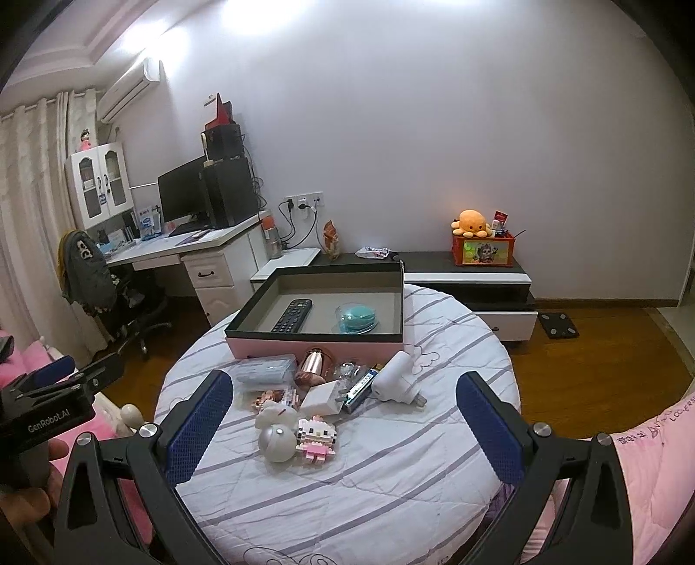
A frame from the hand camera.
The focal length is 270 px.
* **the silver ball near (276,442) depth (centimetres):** 24.6
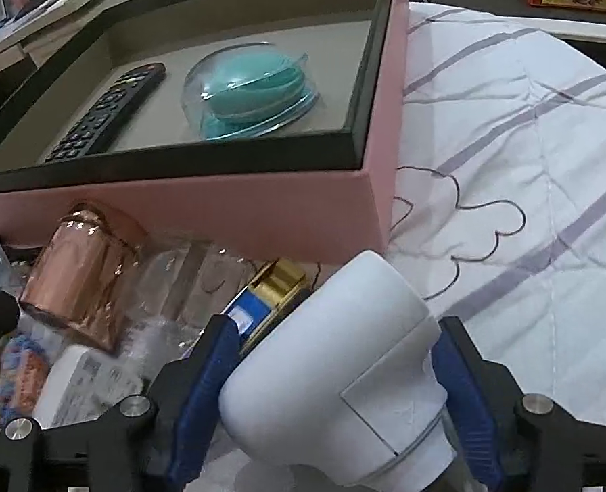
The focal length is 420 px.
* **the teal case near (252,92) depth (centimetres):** 19.7
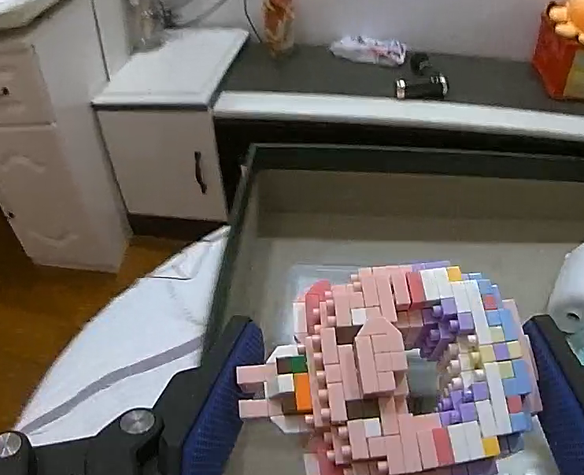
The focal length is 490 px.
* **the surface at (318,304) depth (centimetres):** 10.6
